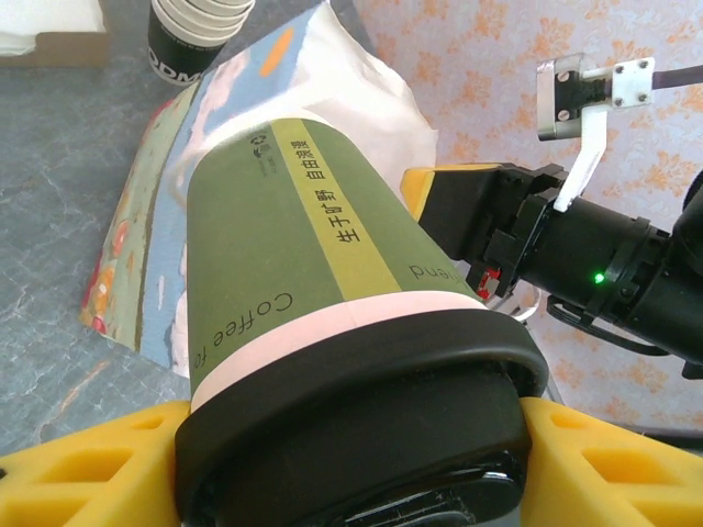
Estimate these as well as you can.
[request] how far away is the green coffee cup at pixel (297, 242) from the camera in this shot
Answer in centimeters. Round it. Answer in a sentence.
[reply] The depth of the green coffee cup at pixel (297, 242) is 9 cm.
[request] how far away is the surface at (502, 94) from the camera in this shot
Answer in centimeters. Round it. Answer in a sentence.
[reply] The depth of the surface at (502, 94) is 63 cm.
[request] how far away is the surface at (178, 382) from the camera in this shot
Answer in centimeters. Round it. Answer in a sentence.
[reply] The depth of the surface at (178, 382) is 44 cm.
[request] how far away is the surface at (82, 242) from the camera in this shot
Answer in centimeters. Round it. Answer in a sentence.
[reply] The depth of the surface at (82, 242) is 42 cm.
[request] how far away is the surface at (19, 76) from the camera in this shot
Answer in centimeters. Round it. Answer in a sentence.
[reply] The depth of the surface at (19, 76) is 42 cm.
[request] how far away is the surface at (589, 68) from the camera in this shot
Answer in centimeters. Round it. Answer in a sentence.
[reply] The depth of the surface at (589, 68) is 21 cm.
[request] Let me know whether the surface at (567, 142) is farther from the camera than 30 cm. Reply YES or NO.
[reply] YES
